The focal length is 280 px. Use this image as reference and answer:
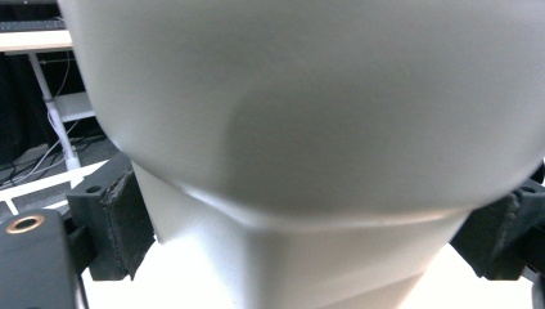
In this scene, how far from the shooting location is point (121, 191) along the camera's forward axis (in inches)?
2.85

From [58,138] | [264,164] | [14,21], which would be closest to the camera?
[264,164]

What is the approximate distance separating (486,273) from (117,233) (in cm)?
10.0

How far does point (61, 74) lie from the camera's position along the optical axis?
1.50 m

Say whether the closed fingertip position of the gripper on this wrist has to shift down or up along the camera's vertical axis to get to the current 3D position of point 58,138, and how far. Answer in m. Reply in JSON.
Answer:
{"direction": "up", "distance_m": 0.098}

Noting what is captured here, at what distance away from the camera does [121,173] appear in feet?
0.25

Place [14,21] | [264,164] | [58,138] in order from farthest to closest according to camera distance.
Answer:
1. [58,138]
2. [14,21]
3. [264,164]

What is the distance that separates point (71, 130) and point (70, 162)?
244mm

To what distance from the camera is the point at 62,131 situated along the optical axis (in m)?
1.44

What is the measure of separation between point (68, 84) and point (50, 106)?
0.843 ft

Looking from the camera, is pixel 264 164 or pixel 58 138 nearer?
pixel 264 164

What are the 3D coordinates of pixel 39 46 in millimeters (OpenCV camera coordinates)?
(-922, -425, 1094)

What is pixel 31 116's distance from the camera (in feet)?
5.09

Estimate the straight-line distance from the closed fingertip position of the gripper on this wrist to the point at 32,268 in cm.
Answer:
8.3

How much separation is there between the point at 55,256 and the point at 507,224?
105 millimetres

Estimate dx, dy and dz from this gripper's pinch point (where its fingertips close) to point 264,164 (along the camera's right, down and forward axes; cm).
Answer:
(-1.1, 0.0, -6.4)

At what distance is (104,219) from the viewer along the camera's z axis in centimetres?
6.9

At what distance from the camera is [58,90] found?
1516 millimetres

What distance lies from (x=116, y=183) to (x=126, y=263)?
0.072 feet

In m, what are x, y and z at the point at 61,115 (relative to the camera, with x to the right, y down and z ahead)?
(-1.091, -0.204, 1.426)

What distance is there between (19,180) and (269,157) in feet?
6.08

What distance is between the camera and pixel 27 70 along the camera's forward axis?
1427 mm

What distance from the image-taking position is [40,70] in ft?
4.30

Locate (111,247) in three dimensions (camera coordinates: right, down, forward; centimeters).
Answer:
(-4.2, 2.4, 7.3)

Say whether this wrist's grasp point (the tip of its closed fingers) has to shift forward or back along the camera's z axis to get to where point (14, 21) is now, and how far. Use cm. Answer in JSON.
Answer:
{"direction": "forward", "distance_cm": 122.4}
